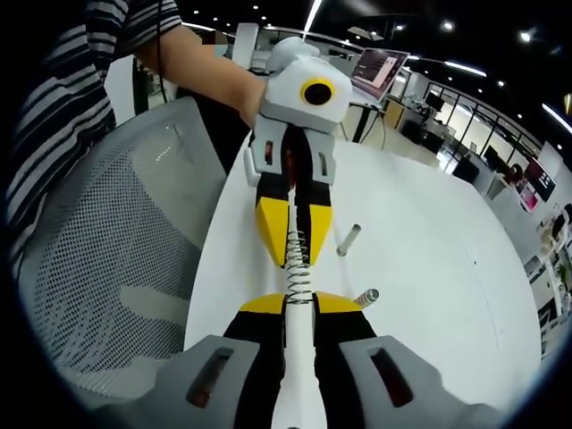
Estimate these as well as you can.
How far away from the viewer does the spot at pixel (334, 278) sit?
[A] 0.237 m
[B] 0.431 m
[A]
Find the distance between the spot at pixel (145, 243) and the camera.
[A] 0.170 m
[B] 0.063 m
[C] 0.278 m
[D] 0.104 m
[A]
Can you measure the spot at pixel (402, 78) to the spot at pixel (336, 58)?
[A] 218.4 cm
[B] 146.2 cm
[A]
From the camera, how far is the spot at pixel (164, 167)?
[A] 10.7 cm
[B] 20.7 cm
[B]
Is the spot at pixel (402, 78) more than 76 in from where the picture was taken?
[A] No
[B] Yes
[B]
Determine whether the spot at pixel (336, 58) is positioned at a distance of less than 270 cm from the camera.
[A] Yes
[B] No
[B]
